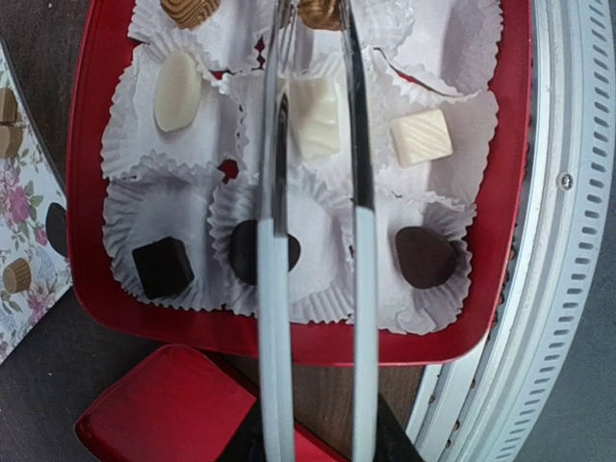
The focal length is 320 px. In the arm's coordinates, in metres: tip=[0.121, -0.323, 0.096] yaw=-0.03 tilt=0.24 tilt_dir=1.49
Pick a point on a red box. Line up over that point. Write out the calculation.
Red box: pixel (325, 346)
Where the gripper would land: (318, 355)
Offset right in the image ≈ 0.004 m
Offset up in the image ≈ 0.000 m
Image right, in the arm's axes = (cos(yaw), sin(yaw)) = (cos(-0.03), sin(-0.03)) = (1.000, -0.030)
Image up, in the arm's axes = (-sin(yaw), cos(yaw)) = (0.030, 1.000)
Move = offset right × image right + offset up × image up = 0.004 × (1.000, -0.030) + 0.000 × (0.030, 1.000) = (0.004, 0.000) m
Target = tip + move = (0.121, -0.323) + (0.004, 0.000) = (0.125, -0.323) m
Length of the move = √(0.004² + 0.000²) = 0.004 m
Lined up before the move (within 0.02 m)? 0.004 < 0.02, so yes
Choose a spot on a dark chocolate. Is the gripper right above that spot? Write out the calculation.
Dark chocolate: pixel (161, 262)
Where the gripper would land: (318, 355)
Offset right in the image ≈ -0.079 m
Offset up in the image ≈ 0.030 m
Image right, in the arm's axes = (cos(yaw), sin(yaw)) = (cos(-0.03), sin(-0.03)) = (1.000, -0.030)
Image up, in the arm's axes = (-sin(yaw), cos(yaw)) = (0.030, 1.000)
Move = offset right × image right + offset up × image up = -0.079 × (1.000, -0.030) + 0.030 × (0.030, 1.000) = (-0.078, 0.032) m
Target = tip + move = (0.121, -0.323) + (-0.078, 0.032) = (0.043, -0.291) m
Length of the move = √((-0.078)² + 0.032²) = 0.084 m
Lined up (within 0.02 m)? 0.084 ≥ 0.02, so no
